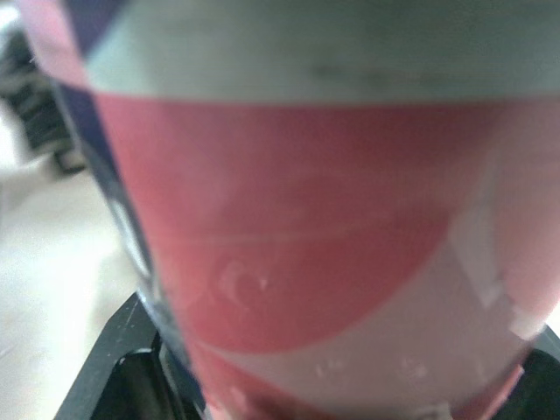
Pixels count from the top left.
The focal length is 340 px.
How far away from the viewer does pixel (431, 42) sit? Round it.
5 cm.
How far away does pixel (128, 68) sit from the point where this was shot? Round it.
5 cm.
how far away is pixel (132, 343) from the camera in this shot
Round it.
6 cm.
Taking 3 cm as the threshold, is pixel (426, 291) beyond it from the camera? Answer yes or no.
Yes.
